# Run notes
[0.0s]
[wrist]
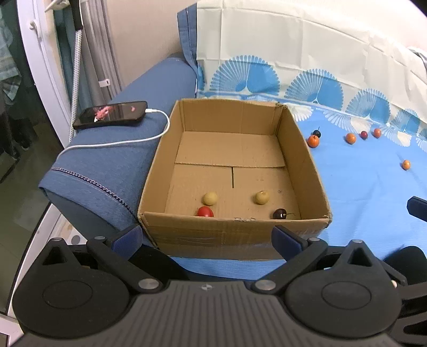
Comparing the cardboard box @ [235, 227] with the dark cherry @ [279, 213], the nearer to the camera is the cardboard box.
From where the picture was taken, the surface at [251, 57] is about 63.4cm away.
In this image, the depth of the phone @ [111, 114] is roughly 35.8cm.
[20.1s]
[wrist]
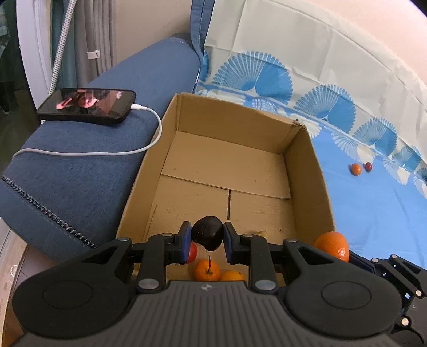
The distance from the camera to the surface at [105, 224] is 21.0cm.
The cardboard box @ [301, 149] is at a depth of 38.2cm.
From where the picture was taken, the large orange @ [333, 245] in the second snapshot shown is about 14.0cm away.
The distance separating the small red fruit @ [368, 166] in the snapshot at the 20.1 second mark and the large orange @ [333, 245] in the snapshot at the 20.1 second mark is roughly 61.8cm.
